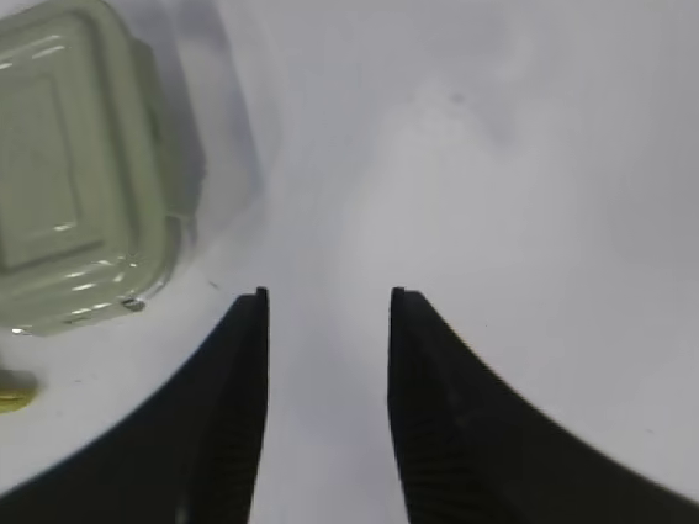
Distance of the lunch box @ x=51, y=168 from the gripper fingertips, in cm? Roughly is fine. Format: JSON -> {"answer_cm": 19}
